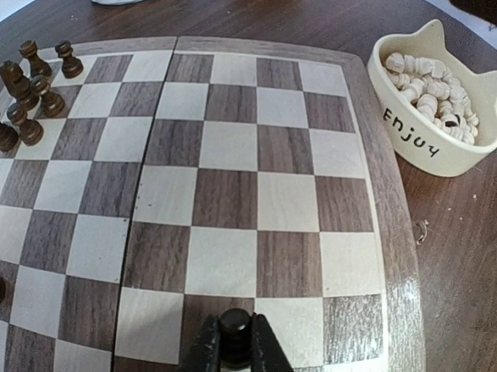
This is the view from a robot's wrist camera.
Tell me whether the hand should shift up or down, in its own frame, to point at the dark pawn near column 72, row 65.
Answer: In the gripper's own frame, the vertical direction toward the dark pawn near column 72, row 65 is up.
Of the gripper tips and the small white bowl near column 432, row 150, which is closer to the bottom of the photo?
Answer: The gripper tips are nearer the bottom of the photo than the small white bowl near column 432, row 150.
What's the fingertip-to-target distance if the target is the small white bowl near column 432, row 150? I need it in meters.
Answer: 0.165 m.
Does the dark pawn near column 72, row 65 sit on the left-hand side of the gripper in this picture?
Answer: Yes
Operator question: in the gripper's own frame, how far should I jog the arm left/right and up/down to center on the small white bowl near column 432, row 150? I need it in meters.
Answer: Move the gripper 0.131 m right and 0.039 m up.
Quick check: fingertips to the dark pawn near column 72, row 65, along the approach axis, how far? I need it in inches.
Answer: Something like 4.7 in.
